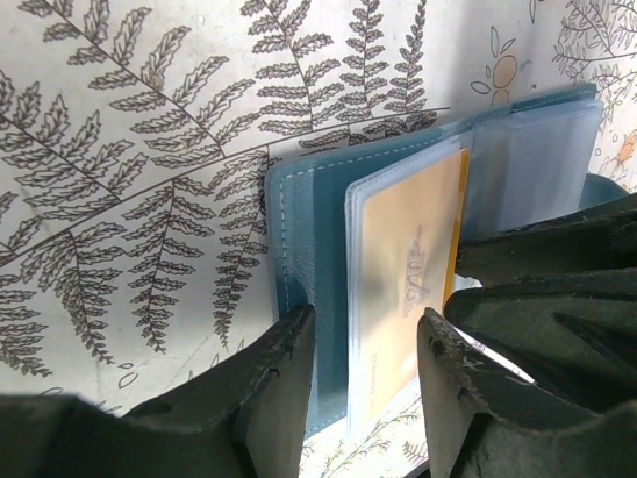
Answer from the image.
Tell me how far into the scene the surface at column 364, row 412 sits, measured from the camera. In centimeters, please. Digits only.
17.0
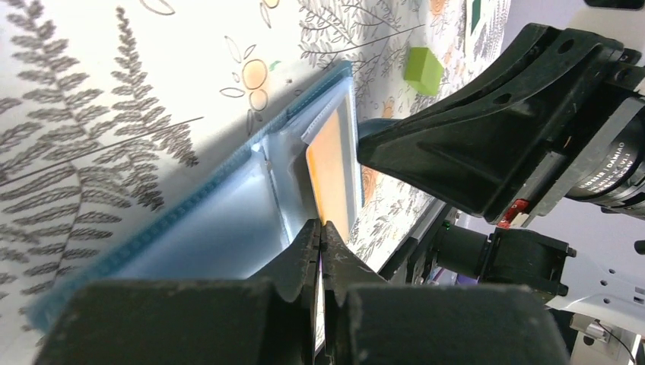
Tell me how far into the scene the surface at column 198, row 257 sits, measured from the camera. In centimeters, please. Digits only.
11.2
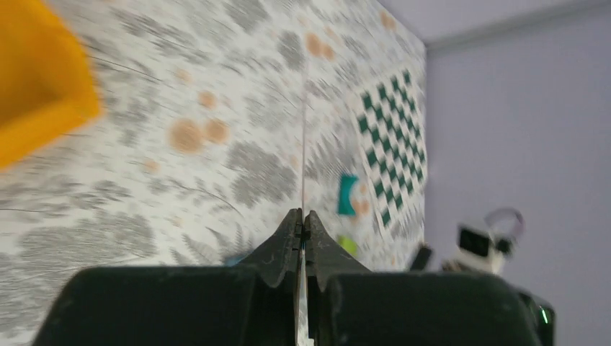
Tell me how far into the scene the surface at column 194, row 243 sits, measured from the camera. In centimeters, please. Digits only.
35.9
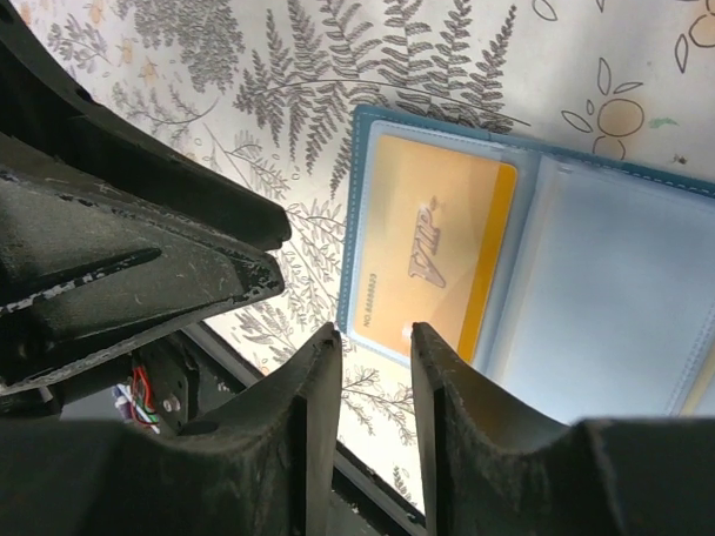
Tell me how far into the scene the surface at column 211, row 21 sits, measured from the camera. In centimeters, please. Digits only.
26.7
